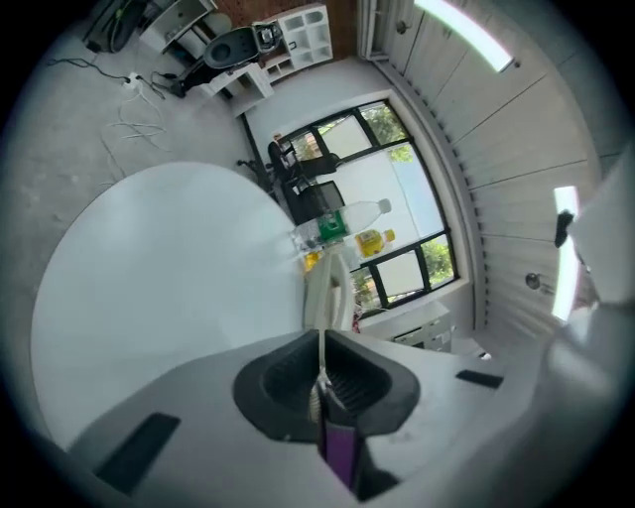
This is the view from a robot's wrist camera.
Query: What's the distance from my viewpoint to point <209, 210> in centimeters? Just the number.
Result: 14
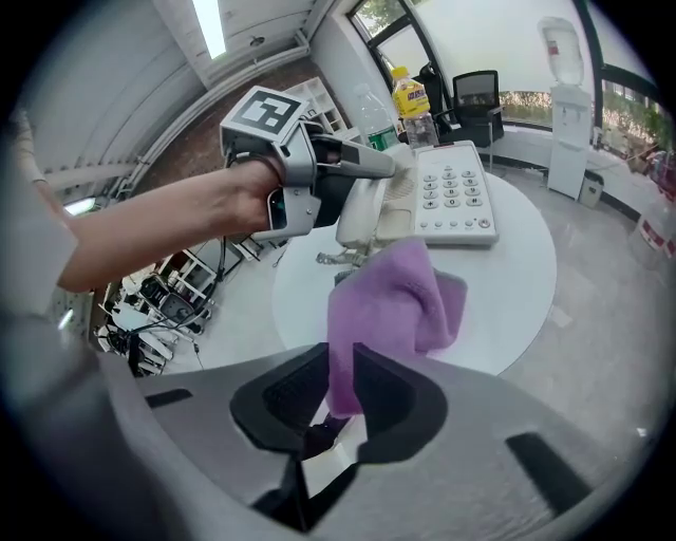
Query: What's the distance from my viewpoint to point <295, 173> in centimeters? Just the number.
Result: 13
